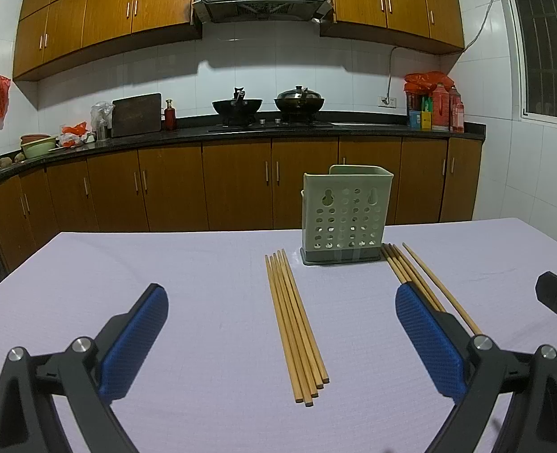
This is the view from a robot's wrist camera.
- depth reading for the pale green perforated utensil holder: 0.399 metres
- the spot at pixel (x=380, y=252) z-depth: 0.460 metres
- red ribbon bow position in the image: Not found
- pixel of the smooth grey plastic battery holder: Smooth grey plastic battery holder not visible
